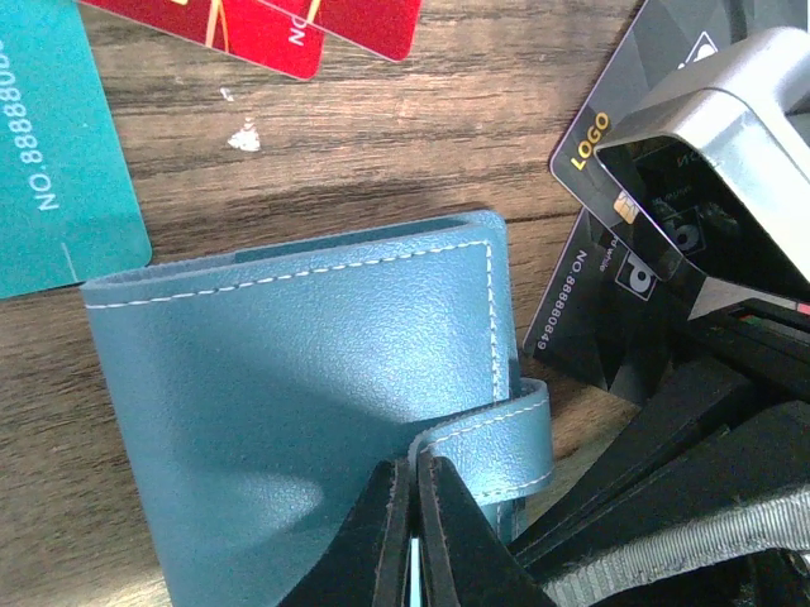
Input: Check whether the card holder near (x=274, y=369) lies right of the TCP.
[A] No
[B] Yes
Output: [A]
Input: Is the teal card near (x=71, y=224) to the gripper's left or to its right?
[A] right
[B] left
Output: [B]
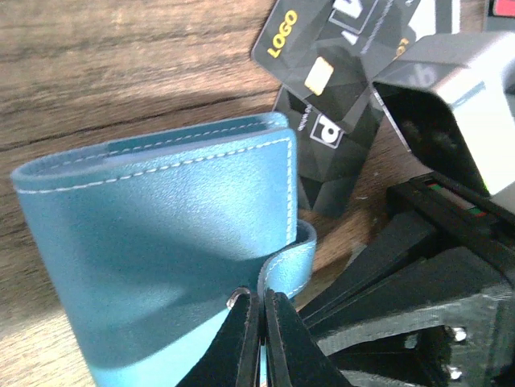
Input: Check whether the black VIP credit card near (x=327, y=101) lies right of the TCP.
[A] Yes
[B] No
Output: [A]
Input: Is the card holder near (x=150, y=225) to the gripper's left or to its right?
[A] right
[B] left
Output: [B]
